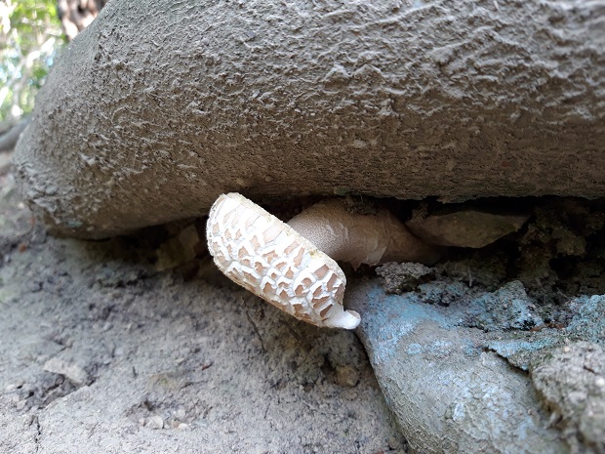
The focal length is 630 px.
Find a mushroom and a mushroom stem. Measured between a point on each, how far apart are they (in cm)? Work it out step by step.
Mushroom: at (303, 253), depth ≈ 26.8 cm
Mushroom stem: at (360, 236), depth ≈ 31.1 cm
Difference in the image plane ≈ 2.9 cm
Depth difference = 31.1 − 26.8 = 4.3 cm
Total distance = √(difference in the image plane² + depth difference²) = √(2.9² + 4.3²) = 5.2 cm
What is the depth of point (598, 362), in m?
0.222
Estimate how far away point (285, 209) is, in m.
0.344
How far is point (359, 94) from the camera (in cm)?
24.4
